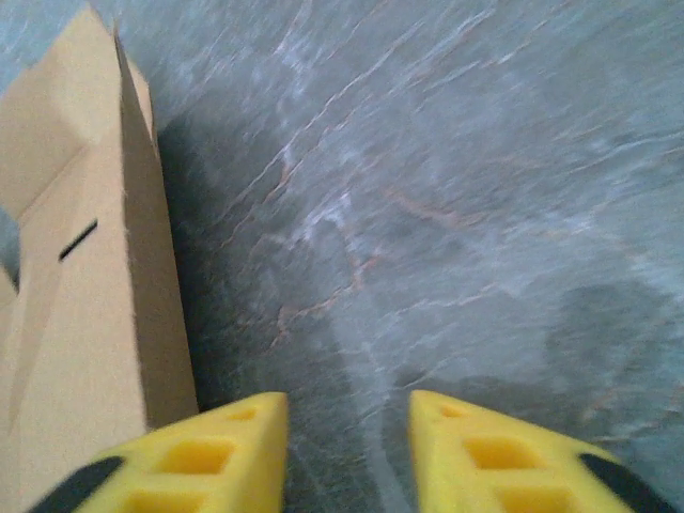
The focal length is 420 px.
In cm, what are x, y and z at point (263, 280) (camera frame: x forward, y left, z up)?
(14.5, 2.9, -1.0)

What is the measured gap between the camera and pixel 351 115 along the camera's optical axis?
13.8 centimetres

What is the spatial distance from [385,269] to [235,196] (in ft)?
0.230

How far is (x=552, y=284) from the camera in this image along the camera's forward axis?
0.326 feet

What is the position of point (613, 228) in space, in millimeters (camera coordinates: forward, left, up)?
(95, -61, 6)

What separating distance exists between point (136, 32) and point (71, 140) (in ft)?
0.218

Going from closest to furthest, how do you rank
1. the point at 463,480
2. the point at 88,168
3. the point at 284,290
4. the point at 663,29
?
the point at 463,480 → the point at 663,29 → the point at 284,290 → the point at 88,168

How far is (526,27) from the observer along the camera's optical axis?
113mm

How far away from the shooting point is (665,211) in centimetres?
9.0

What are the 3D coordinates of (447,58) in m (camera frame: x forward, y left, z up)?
(0.124, -0.030, 0.058)

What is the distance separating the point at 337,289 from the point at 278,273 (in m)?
0.024

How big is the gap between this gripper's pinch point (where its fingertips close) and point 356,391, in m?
0.027

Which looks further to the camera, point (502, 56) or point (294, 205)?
point (294, 205)

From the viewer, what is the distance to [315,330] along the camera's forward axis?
5.13 inches

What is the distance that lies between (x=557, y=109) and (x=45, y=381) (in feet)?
0.798

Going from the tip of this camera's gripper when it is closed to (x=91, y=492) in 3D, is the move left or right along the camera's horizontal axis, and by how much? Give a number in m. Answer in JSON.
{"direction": "left", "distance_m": 0.035}

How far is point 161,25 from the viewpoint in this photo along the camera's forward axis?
207 millimetres

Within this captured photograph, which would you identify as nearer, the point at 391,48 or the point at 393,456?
the point at 393,456

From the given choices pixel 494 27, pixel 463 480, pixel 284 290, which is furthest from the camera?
pixel 284 290

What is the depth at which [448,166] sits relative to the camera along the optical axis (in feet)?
0.386

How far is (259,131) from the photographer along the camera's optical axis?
0.158 m

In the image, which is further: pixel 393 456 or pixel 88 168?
pixel 88 168

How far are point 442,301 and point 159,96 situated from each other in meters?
0.167

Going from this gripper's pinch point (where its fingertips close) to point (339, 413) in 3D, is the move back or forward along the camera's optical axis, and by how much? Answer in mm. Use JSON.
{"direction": "forward", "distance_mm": 28}

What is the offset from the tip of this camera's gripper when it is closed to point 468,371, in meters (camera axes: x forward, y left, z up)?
(0.012, -0.031, 0.005)

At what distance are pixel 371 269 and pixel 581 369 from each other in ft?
0.194

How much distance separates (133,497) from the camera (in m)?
0.055
